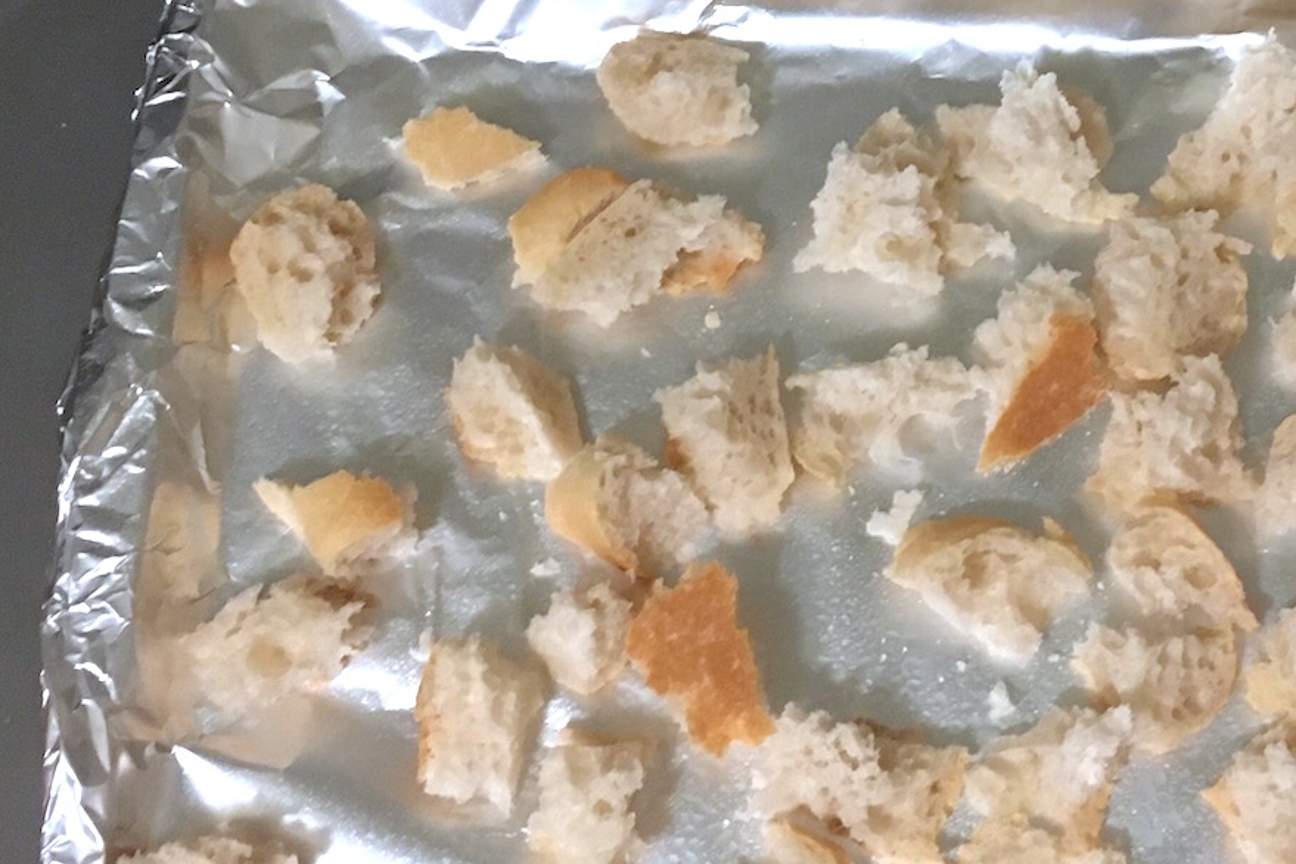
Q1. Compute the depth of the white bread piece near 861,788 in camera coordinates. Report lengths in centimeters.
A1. About 61.9 cm

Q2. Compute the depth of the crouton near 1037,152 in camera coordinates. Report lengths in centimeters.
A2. About 66.9 cm

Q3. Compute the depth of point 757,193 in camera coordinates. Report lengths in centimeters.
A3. About 67.8 cm

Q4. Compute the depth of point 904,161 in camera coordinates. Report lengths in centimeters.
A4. About 66.9 cm

